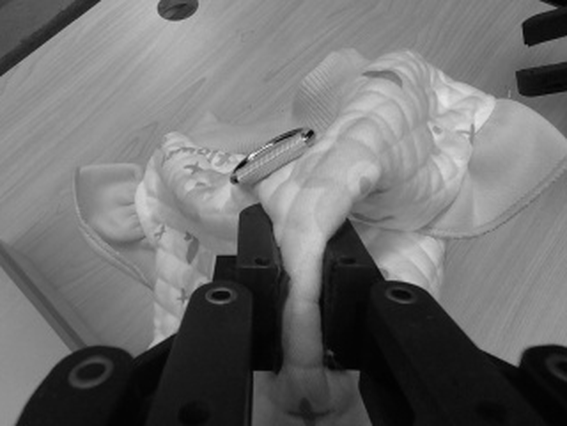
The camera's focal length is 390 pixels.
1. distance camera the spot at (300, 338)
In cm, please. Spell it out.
eight centimetres
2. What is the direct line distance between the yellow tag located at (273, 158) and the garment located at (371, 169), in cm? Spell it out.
three centimetres
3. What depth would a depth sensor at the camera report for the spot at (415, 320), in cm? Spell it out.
seven centimetres
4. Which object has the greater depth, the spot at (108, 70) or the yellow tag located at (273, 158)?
the spot at (108, 70)
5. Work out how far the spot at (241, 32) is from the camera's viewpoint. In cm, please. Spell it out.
forty-three centimetres
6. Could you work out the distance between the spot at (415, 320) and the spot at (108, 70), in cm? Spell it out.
forty-four centimetres
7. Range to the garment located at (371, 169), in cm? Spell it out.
nine centimetres
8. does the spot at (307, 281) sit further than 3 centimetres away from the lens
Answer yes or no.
yes
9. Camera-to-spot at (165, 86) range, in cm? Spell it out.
forty centimetres
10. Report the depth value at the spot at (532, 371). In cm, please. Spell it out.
six centimetres
